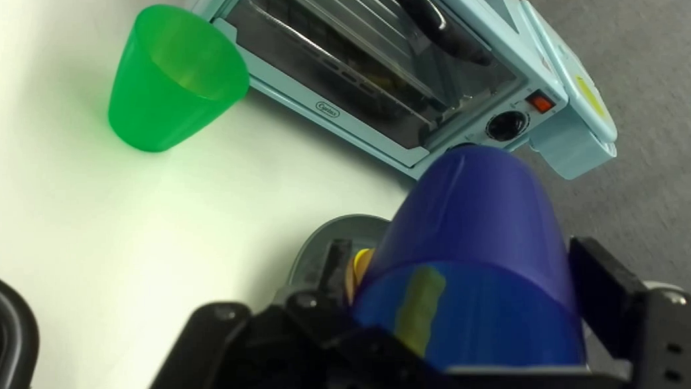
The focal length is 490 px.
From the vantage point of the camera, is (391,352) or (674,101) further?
(674,101)

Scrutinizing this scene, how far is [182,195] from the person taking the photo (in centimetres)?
35.3

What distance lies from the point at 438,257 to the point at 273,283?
257 mm

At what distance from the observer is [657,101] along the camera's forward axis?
91.6 cm

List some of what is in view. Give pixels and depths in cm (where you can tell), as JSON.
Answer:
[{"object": "green cup", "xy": [166, 89], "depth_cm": 30.4}, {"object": "blue cup", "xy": [475, 208], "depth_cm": 14.8}, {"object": "oven", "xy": [369, 69]}, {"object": "white table", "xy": [157, 235], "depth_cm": 32.2}]

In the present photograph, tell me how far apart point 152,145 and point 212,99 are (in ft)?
0.22

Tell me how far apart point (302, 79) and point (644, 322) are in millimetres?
392

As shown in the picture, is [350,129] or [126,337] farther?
[350,129]

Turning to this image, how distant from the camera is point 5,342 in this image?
226 millimetres

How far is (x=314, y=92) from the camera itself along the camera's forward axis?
1.530 ft

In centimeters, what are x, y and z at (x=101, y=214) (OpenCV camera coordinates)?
(-14.9, 1.2, 30.3)

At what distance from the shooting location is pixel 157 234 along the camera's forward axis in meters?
0.32

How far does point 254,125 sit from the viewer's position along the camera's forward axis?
1.478 ft

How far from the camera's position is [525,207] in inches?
6.10

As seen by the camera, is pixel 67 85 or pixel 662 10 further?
pixel 662 10

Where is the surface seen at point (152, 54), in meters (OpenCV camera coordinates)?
(-0.123, -0.089, 0.316)

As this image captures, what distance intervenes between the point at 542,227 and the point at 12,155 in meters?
0.29

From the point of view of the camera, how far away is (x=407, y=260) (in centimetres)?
13.3
